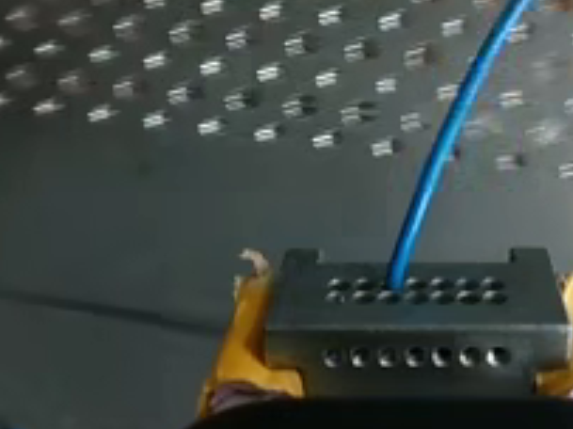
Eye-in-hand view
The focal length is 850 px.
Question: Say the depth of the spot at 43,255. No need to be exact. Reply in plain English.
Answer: The camera is 32 cm from the spot at 43,255.

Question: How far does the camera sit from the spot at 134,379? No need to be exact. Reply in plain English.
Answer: Maybe 31 cm.

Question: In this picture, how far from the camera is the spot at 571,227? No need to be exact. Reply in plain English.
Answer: Around 25 cm.

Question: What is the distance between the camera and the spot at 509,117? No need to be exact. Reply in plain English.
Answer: About 26 cm from the camera.

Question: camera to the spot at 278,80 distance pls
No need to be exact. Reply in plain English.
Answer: The depth is 28 cm.

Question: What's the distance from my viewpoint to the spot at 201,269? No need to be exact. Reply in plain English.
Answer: 30 cm or so.

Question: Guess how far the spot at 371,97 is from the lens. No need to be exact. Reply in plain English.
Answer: Somewhere near 27 cm.

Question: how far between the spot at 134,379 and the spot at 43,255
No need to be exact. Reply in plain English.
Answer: That's roughly 5 cm.

